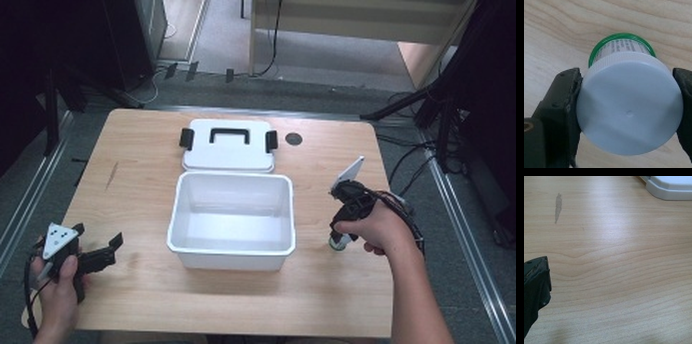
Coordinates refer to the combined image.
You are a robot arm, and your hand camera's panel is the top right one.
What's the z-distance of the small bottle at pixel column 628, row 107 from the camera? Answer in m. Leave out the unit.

0.085

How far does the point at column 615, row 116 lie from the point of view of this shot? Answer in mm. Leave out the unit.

86

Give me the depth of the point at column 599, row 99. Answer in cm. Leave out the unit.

8.5

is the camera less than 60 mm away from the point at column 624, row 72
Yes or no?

no

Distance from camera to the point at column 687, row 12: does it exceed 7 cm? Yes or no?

yes

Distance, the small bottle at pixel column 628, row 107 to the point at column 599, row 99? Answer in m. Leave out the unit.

0.011

